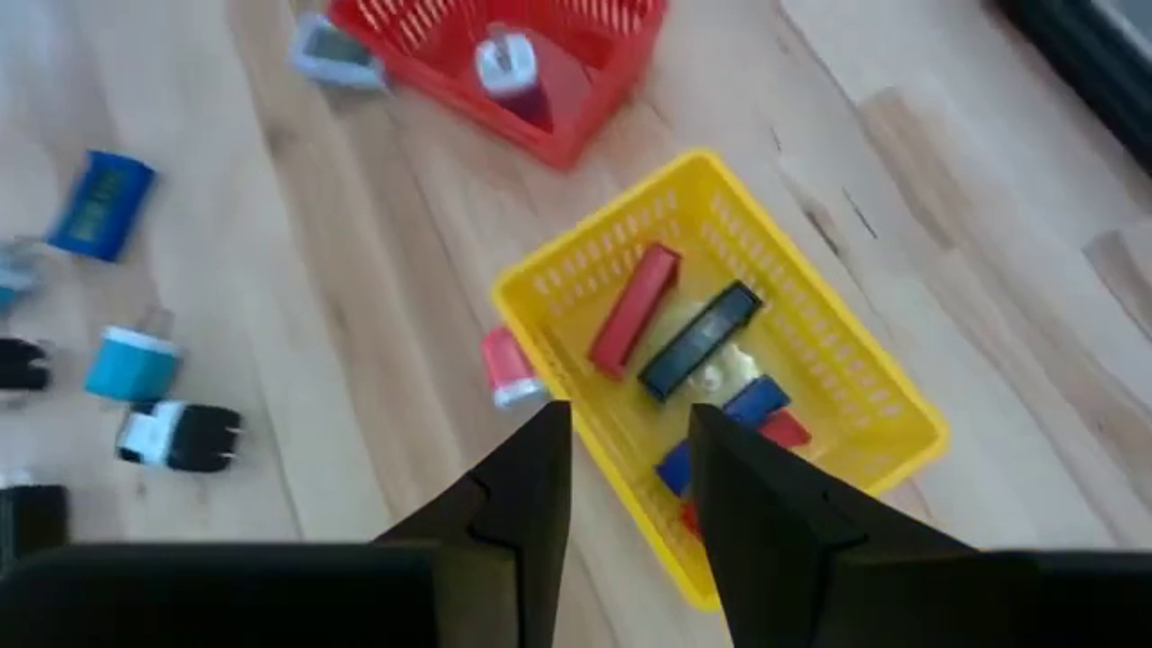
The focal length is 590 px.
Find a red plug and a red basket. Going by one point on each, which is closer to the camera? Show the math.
Red plug: at (654, 276), depth ~ 26.1 cm
Red basket: at (589, 35), depth ~ 33.9 cm
Comparison: 26.1 < 33.9
Closer: red plug
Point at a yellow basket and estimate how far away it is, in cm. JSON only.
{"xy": [690, 209], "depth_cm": 28.0}
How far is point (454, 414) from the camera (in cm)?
29.5
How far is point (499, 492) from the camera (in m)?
0.070
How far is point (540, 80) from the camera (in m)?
0.313
